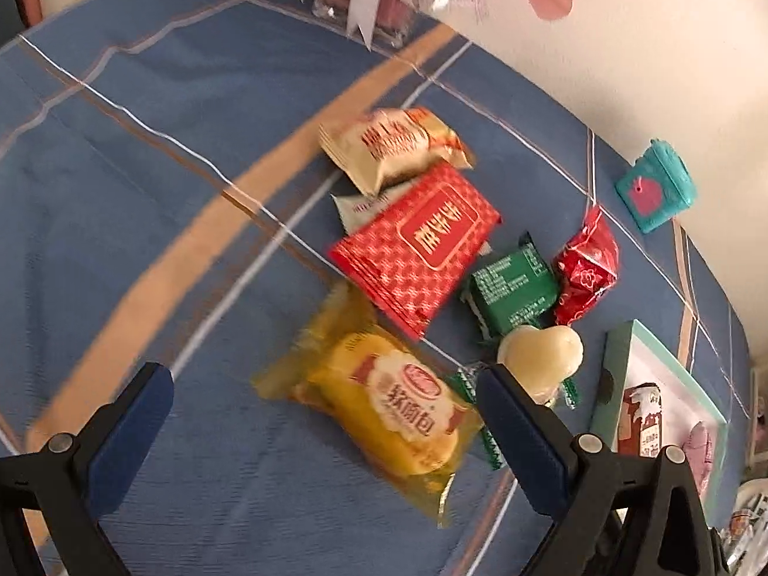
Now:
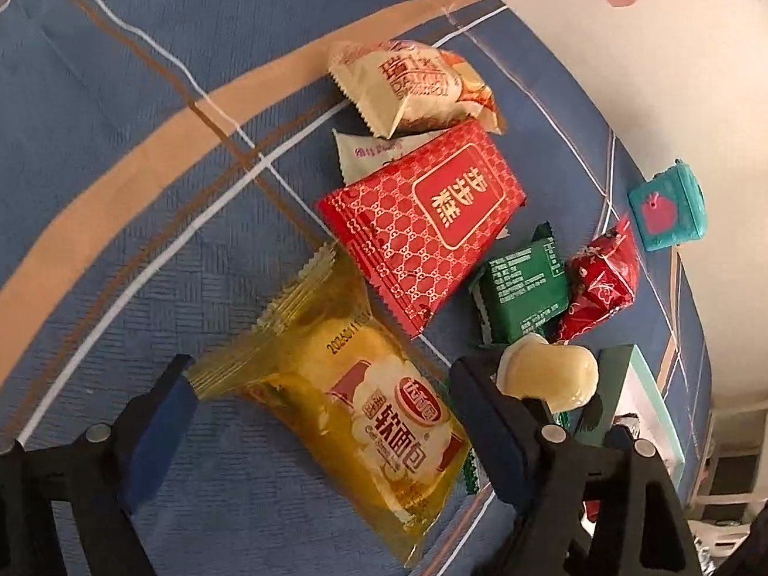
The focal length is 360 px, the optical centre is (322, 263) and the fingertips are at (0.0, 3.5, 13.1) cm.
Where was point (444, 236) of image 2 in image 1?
[429, 260]
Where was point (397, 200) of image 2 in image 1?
[386, 240]
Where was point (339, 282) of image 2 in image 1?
[352, 307]
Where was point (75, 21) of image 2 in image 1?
[110, 130]
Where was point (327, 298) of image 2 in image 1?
[344, 319]
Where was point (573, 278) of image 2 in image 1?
[559, 273]
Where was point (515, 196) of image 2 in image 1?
[490, 217]
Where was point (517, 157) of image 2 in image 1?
[493, 181]
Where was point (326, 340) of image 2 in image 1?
[344, 344]
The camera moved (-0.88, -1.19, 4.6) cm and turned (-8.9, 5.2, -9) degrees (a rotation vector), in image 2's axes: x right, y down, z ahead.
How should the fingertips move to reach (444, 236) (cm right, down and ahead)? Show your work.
Same point in image 1: (429, 260)
Lens distortion: small
Corrected for the turn = (429, 260) rotated by (8.9, -5.2, 9) degrees = (399, 219)
Shift in x = 399 - 444 = -45 px
Pixels from centre = 399 - 322 = 77 px
Depth = (focal length * move right - pixels from centre * move ahead) / shift = (360 * (-0.88) - 77 * 4.6) / (-45) = (-316.8 - 354.2) / (-45) = -671 / (-45) = 14.9 cm
Right of the camera: about 5.3 cm
Down from the camera: about -1.2 cm
From the fingertips = (right, down, depth) - fingertips = (5.3, -1.2, 14.9) - (0.0, 3.5, 13.1) = (5.3, -4.7, 1.8) cm
If I closed now, would that point be between the fingertips? no
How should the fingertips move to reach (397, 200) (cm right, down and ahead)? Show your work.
Same point in image 1: (386, 240)
Lens distortion: small
Corrected for the turn = (386, 240) rotated by (8.9, -5.2, 9) degrees = (361, 192)
Shift in x = 361 - 397 = -36 px
Pixels from centre = 361 - 322 = 39 px
Depth = (focal length * move right - pixels from centre * move ahead) / shift = (360 * (-0.88) - 39 * 4.6) / (-36) = (-316.8 - 179.4) / (-36) = -496.2 / (-36) = 13.8 cm
Right of the camera: about 3.0 cm
Down from the camera: about -2.5 cm
From the fingertips = (right, down, depth) - fingertips = (3.0, -2.5, 13.8) - (0.0, 3.5, 13.1) = (3.0, -6.0, 0.7) cm
If I closed now, would that point be between the fingertips? no
